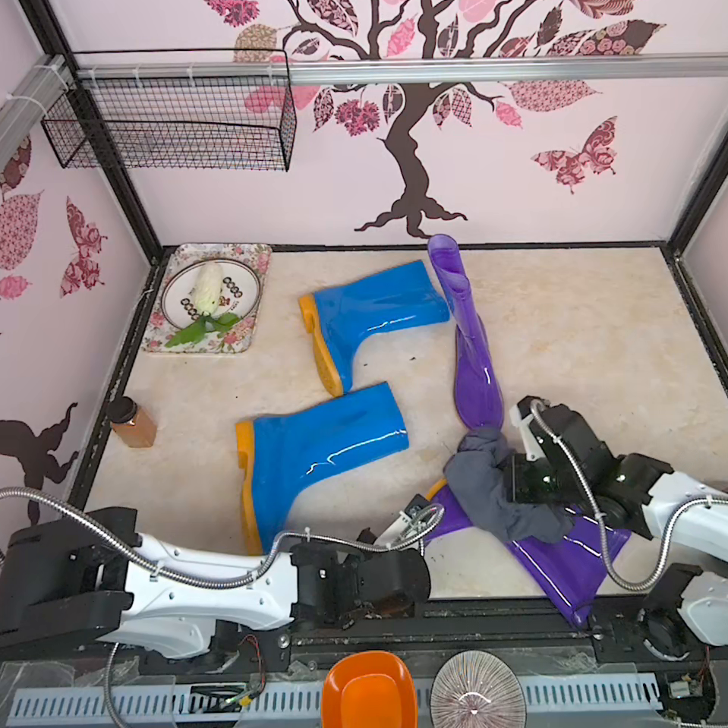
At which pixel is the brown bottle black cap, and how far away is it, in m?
(134, 426), 0.876 m
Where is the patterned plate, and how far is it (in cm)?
(240, 290), 114.3 cm
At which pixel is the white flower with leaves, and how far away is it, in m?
(208, 281), 1.108 m
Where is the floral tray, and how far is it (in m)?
(163, 330), 1.086 m
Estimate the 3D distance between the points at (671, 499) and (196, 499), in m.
0.683
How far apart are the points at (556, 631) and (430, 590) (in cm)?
26.8
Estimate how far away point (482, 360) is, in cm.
93.9
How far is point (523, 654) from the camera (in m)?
0.739
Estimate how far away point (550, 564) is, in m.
0.793
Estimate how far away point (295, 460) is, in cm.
87.2
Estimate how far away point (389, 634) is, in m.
0.761
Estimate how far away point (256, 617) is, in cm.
52.7
